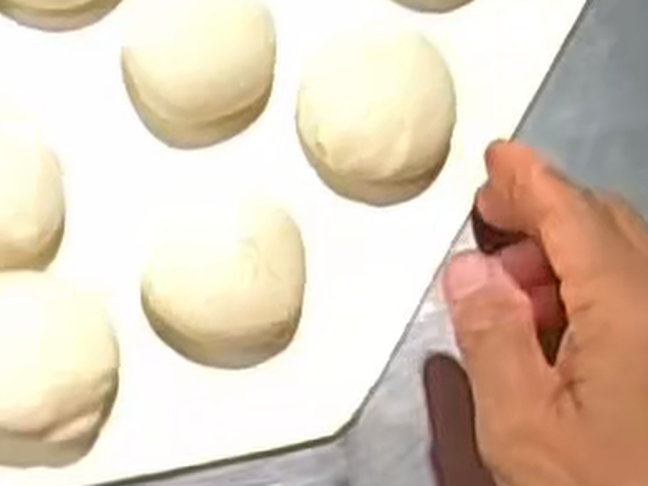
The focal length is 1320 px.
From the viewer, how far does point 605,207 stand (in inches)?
15.27

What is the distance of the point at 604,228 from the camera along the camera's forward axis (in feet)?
1.225

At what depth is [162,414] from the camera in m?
0.409

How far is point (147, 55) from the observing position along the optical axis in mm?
416

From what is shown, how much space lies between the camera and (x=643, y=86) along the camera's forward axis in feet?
1.523

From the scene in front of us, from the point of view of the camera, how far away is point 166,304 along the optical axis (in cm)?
40.3

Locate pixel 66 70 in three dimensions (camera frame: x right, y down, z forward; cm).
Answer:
(-8.1, -5.4, 41.8)

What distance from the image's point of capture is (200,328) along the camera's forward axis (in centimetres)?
40.1

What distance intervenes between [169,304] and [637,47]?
18.8 cm

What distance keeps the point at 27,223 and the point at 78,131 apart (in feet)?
0.127

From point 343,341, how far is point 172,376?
0.056 metres

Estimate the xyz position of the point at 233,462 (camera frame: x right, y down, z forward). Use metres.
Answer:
(-0.029, 0.070, 0.414)

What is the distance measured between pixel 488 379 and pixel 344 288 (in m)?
0.079

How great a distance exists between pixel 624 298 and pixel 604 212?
37mm

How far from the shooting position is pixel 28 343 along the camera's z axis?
1.305ft

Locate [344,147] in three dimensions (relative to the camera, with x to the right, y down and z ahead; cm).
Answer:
(0.6, -2.9, 41.6)

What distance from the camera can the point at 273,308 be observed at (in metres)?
0.403
